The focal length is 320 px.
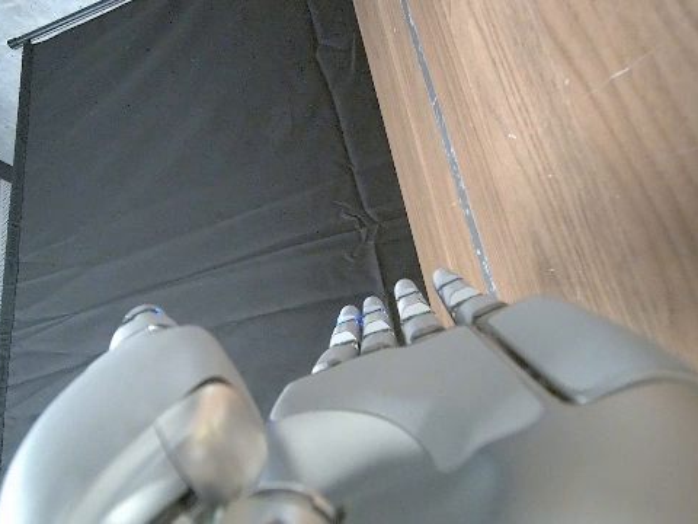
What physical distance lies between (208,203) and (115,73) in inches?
16.51

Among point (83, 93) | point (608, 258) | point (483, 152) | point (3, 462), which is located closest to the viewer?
point (608, 258)

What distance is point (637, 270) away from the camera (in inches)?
5.69

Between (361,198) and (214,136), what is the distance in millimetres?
334

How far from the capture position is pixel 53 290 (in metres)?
0.59

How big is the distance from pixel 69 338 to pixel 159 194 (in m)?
0.30

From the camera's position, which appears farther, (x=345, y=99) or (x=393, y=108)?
(x=345, y=99)

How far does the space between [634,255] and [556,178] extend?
0.188 ft

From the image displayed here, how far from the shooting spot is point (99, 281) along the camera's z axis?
58.8 cm

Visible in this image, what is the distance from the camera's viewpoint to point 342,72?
0.67 metres

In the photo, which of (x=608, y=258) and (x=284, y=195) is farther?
(x=284, y=195)

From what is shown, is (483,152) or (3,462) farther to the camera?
(3,462)

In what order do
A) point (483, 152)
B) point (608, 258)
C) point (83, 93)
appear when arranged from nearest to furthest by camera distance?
point (608, 258)
point (483, 152)
point (83, 93)

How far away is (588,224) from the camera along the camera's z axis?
16.9 centimetres

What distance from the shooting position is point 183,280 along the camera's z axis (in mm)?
577

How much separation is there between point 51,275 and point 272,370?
493 millimetres

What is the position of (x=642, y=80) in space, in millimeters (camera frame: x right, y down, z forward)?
(106, -61, 129)

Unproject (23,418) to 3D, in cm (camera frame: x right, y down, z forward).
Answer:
(-59.0, 26.0, 53.3)

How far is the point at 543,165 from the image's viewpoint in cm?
19.6

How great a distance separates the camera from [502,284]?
274 mm

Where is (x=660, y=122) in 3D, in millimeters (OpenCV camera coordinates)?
(109, -45, 125)

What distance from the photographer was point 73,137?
688 millimetres

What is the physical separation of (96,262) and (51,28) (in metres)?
0.65
